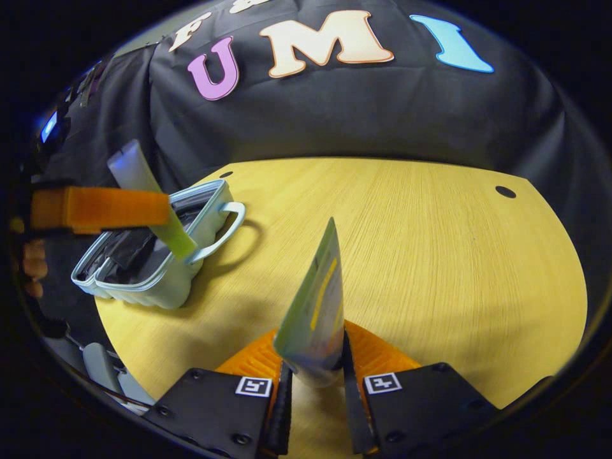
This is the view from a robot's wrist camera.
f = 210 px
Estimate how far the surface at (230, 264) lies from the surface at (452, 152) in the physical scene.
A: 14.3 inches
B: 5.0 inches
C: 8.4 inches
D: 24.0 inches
D
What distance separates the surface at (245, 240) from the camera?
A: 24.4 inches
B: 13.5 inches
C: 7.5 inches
B
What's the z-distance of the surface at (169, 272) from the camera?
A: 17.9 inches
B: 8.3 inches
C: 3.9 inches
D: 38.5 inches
B
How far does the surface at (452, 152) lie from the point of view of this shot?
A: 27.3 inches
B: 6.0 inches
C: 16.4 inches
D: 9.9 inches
C
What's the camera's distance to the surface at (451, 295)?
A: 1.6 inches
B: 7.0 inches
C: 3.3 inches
B
